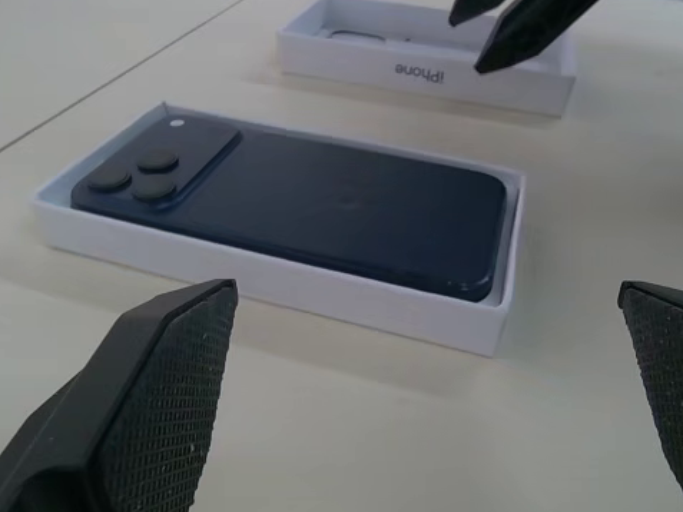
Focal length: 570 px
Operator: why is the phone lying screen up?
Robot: It's screen down, back facing up
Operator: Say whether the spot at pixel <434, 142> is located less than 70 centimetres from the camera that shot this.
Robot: Yes
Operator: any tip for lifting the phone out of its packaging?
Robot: Grip the edges gently, avoid the lenses
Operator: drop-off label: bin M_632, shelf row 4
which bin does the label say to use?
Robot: The label says bin M_632.
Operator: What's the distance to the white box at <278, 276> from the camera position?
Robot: 19.3 centimetres
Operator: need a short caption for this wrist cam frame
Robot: Gripper over an unboxed phone
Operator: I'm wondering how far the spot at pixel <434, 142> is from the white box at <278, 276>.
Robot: 15.5 centimetres
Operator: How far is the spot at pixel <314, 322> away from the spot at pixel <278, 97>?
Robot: 19.3 centimetres
